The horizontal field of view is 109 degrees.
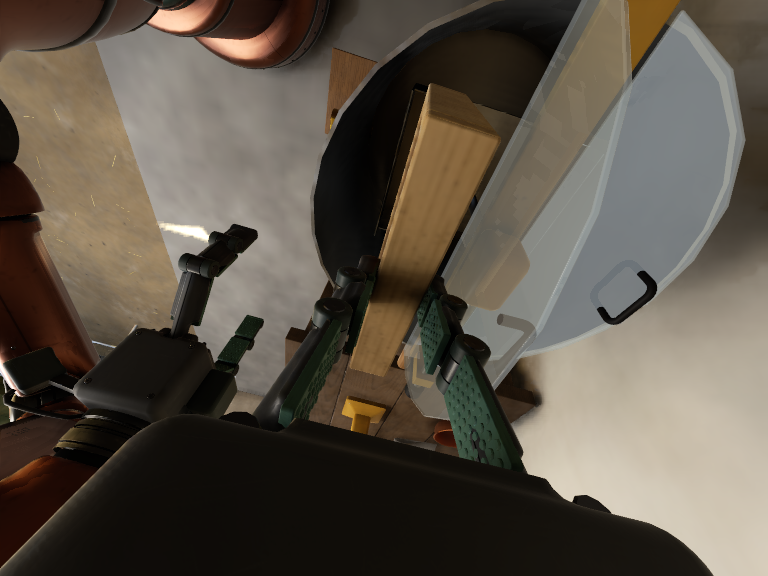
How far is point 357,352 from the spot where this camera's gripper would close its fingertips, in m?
0.07

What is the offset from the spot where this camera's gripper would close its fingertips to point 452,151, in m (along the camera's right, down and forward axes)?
(0.020, -0.060, -0.057)

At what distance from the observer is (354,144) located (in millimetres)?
449

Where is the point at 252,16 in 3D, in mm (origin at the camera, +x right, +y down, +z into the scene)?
(-342, -706, 710)

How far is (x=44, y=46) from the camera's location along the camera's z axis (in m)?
0.35

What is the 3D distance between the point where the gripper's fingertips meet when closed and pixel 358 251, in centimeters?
33.1

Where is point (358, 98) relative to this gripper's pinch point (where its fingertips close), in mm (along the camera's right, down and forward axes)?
(-34, -188, 96)

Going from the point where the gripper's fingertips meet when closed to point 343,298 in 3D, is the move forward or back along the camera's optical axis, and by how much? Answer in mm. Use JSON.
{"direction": "back", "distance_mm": 46}

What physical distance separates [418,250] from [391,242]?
0.59 inches

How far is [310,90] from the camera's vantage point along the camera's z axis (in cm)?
107.1

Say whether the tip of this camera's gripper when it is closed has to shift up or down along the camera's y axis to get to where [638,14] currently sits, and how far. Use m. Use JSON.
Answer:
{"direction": "up", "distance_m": 0.184}

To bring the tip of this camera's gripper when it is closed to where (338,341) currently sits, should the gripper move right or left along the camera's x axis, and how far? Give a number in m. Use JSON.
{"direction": "left", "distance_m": 0.027}

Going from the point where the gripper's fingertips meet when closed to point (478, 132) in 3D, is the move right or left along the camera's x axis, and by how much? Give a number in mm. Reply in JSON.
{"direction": "right", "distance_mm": 28}

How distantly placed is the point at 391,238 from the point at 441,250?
0.089 feet

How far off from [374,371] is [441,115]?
18.5 cm

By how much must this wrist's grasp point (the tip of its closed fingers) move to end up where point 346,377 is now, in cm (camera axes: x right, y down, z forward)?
(-11.0, 23.8, 56.7)

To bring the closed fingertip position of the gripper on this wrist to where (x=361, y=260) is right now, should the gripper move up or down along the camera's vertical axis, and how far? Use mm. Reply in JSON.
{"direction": "up", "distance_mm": 21}

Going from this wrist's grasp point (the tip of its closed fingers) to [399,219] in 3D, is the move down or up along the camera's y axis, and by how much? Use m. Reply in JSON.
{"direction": "up", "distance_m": 0.038}

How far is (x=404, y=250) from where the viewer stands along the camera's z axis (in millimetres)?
147

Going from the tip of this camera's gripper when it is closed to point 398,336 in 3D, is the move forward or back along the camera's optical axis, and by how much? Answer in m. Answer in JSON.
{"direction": "forward", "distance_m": 0.024}
